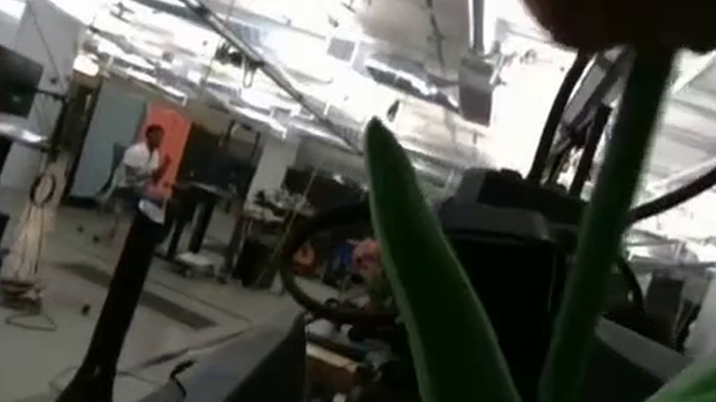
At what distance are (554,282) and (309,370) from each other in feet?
5.387

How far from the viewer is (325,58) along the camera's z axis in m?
5.542

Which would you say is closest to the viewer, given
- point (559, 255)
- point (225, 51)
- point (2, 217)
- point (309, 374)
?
point (559, 255)

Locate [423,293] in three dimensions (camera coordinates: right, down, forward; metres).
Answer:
(0.010, 0.014, 0.082)

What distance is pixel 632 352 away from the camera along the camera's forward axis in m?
0.080

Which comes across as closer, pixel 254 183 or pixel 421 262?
pixel 421 262

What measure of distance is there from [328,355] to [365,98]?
413.1 centimetres

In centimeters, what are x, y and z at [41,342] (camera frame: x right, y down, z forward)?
(-178.3, 79.9, 312.4)

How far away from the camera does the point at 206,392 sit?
6.9 centimetres

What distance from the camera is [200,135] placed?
5539mm

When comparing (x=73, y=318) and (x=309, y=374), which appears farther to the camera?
(x=73, y=318)

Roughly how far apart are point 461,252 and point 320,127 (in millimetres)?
5568

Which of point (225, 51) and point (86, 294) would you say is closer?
point (86, 294)

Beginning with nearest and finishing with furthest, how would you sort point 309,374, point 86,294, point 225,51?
point 309,374
point 86,294
point 225,51

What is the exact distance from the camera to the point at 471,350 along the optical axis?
0.079 metres

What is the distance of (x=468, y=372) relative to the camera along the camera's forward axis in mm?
78

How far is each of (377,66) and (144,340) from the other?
327.5cm

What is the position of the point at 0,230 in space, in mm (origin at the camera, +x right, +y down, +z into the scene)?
(-2102, 180, 3330)

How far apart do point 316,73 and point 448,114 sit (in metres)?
1.362

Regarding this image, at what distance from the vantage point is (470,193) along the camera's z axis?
0.766 feet

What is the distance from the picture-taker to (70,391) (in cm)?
254.1

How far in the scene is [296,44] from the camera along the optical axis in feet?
18.225

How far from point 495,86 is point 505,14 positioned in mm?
924
